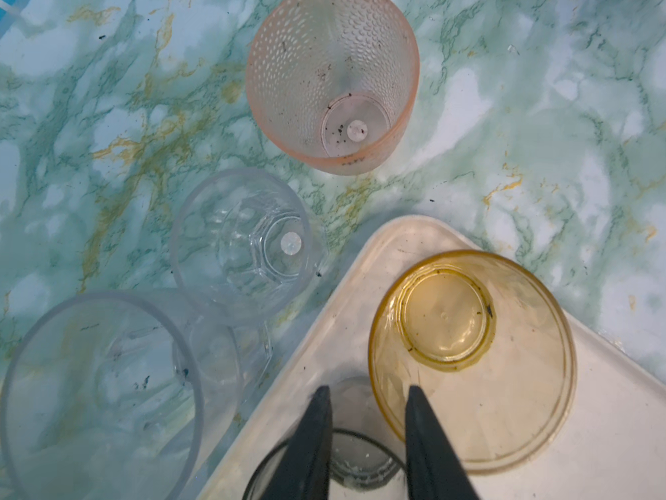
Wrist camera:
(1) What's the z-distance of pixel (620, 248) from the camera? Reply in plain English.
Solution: Pixel (620, 248) has a depth from the camera of 17.9 cm.
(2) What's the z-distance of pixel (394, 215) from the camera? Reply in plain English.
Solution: Pixel (394, 215) has a depth from the camera of 20.6 cm.
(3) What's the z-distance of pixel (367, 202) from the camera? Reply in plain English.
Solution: Pixel (367, 202) has a depth from the camera of 21.0 cm.
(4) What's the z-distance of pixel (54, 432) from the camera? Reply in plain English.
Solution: Pixel (54, 432) has a depth from the camera of 16.4 cm.
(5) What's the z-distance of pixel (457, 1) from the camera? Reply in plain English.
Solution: Pixel (457, 1) has a depth from the camera of 19.5 cm.
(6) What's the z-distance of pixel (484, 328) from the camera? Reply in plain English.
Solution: Pixel (484, 328) has a depth from the camera of 19.0 cm.
